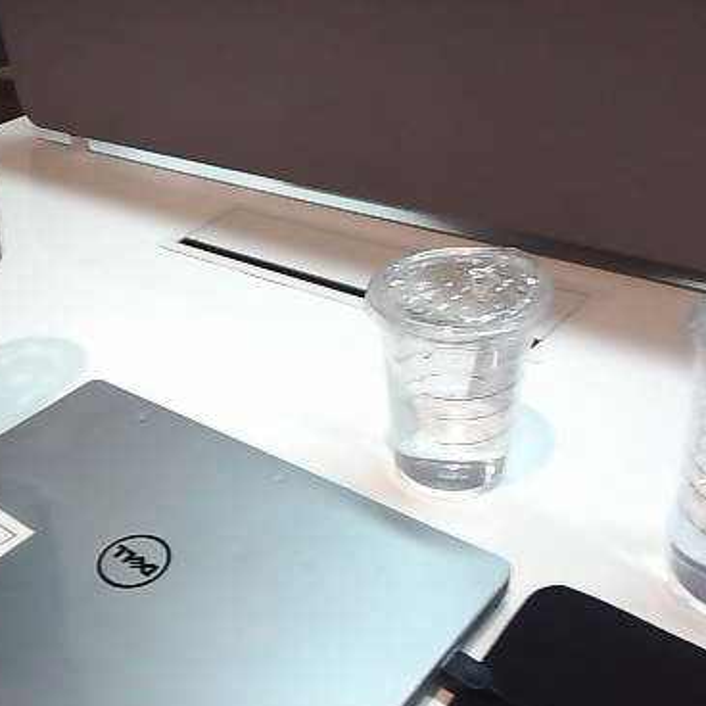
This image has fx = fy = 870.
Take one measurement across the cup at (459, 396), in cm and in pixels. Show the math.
Physical size ≈ 13.9 cm
Edge pixels: (459, 248), (459, 492)
Apparent size = 492 - 248 = 244 px
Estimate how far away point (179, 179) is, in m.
0.999
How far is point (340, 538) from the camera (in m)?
0.470
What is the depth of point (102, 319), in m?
0.745
